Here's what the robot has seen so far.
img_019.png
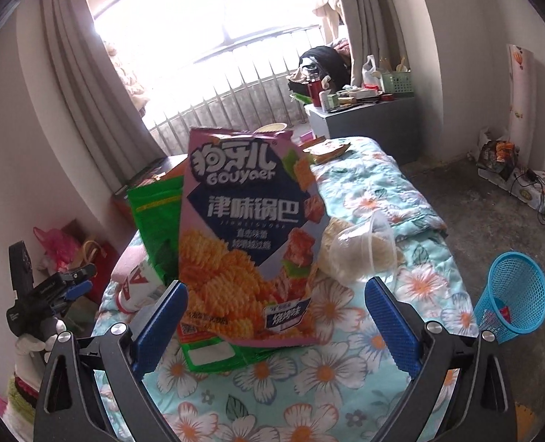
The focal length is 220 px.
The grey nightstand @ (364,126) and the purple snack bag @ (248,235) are 1053 mm apart.
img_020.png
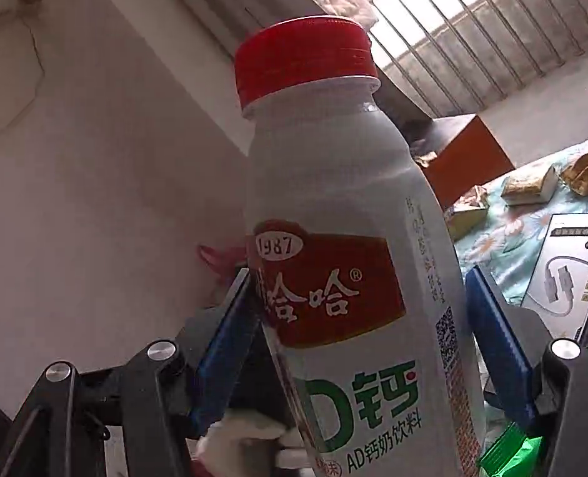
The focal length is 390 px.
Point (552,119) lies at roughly 1408 mm from the camera.
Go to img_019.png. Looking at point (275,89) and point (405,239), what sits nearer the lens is point (405,239).
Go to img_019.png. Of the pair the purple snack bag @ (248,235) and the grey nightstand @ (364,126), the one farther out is the grey nightstand.
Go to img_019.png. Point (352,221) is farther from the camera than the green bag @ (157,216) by 79 mm.
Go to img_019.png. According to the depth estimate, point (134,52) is 1441 mm from the camera.
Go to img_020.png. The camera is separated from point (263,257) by 96 mm.
